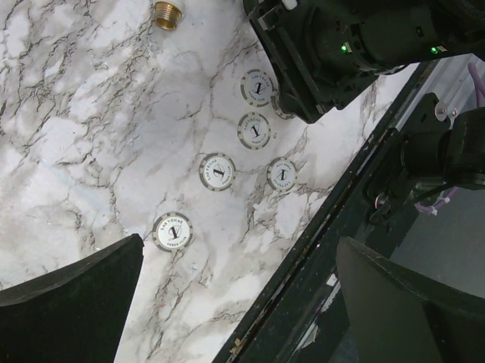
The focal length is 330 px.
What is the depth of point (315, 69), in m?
0.246
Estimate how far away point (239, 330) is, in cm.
37.5
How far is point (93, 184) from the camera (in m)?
0.290
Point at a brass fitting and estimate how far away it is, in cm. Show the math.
Location: (168, 14)
Edges: (154, 13), (181, 18)
Size in the image = sqrt((181 - 154)**2 + (18 - 13)**2) = 27 px
Physical size ~ 2.4 cm
Distance = focal length * physical size / size in the image = 330 * 2.4 / 27 = 29.3 cm
